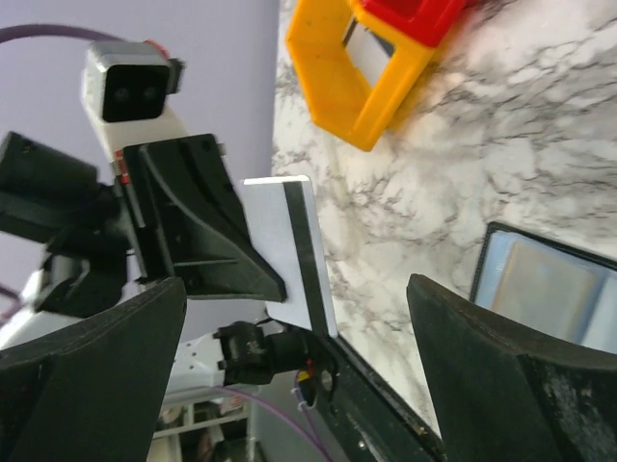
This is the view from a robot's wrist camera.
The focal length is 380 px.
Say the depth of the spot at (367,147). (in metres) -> 0.390
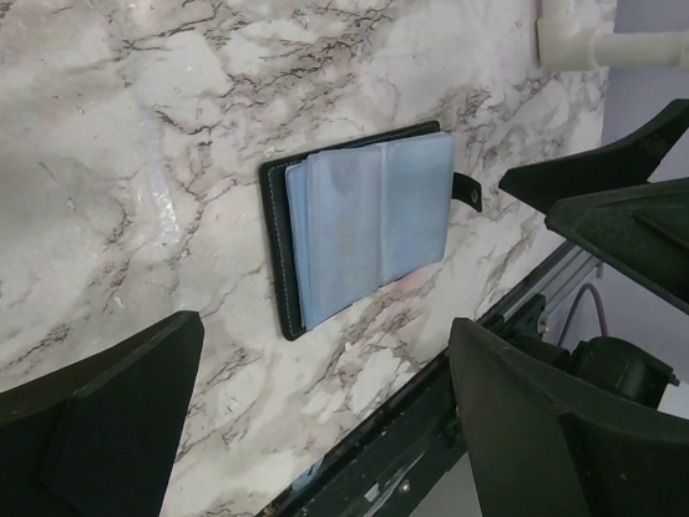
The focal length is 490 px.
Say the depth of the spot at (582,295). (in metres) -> 0.716
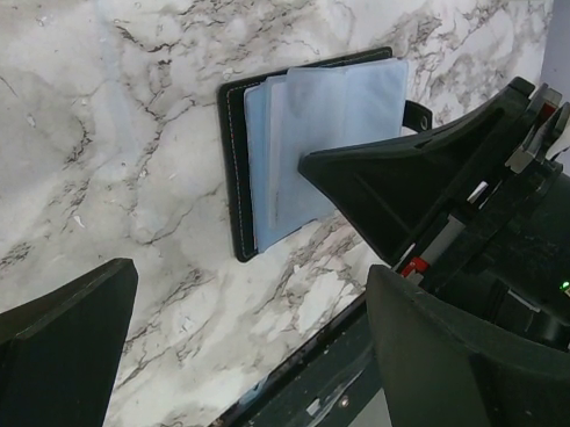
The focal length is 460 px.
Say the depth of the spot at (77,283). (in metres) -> 0.117
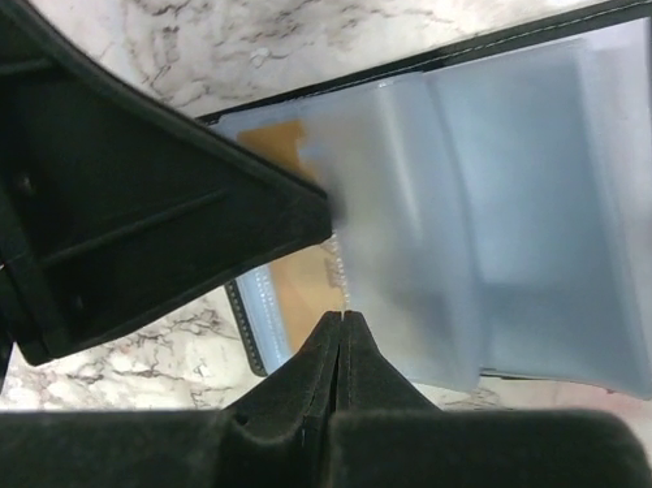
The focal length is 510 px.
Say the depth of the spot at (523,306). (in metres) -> 0.144
